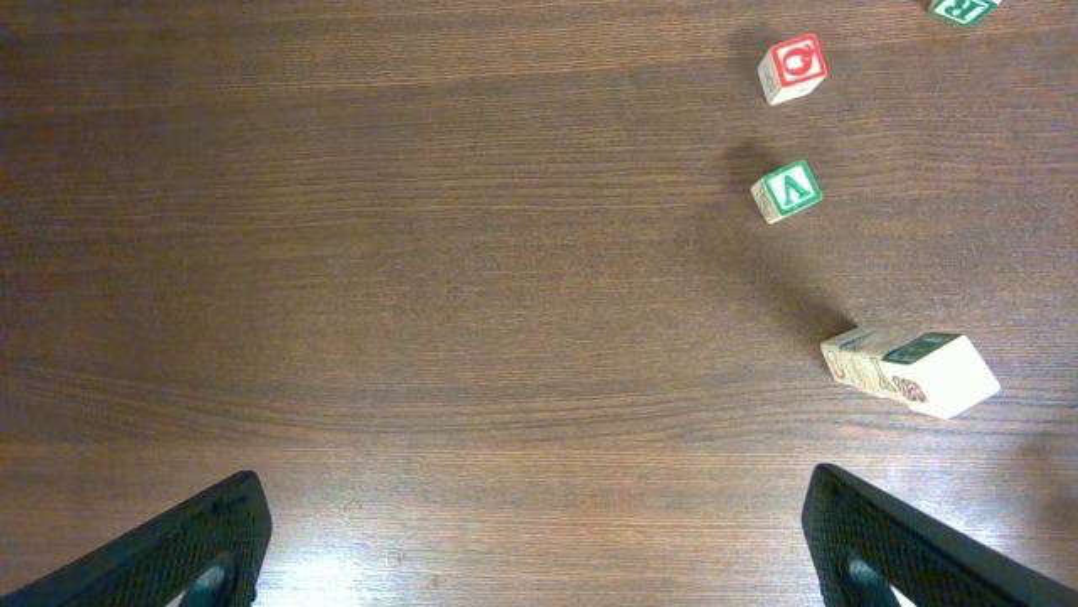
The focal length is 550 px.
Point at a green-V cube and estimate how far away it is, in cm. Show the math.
Position in the image: (787, 193)
Endpoints: (776, 170), (796, 211)
Apparent size = √((796 - 776)² + (211 - 170)²) = 46 px
Real size ≈ 3.0 cm
Distance from the camera = focal length · real size / apparent size = 550 · 3.0 / 46 = 35.9 cm
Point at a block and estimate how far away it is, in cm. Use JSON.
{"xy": [915, 368], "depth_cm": 26.2}
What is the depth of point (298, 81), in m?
0.433
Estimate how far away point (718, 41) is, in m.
0.395
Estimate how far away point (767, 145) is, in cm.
38.9
